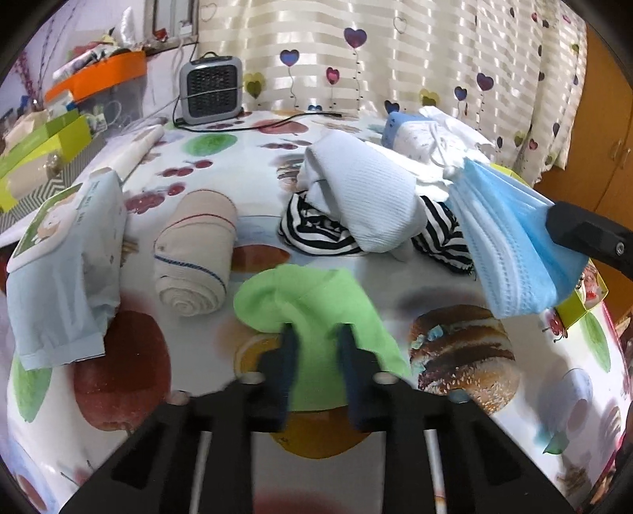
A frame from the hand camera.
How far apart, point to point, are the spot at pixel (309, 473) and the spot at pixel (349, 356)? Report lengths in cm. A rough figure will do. about 6cm
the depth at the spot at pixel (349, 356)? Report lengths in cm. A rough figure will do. about 9cm
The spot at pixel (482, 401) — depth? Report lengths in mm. about 107mm
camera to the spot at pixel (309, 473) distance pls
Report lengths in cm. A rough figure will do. about 8cm
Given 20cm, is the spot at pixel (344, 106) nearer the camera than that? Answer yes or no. no
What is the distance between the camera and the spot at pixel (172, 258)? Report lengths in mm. about 102mm
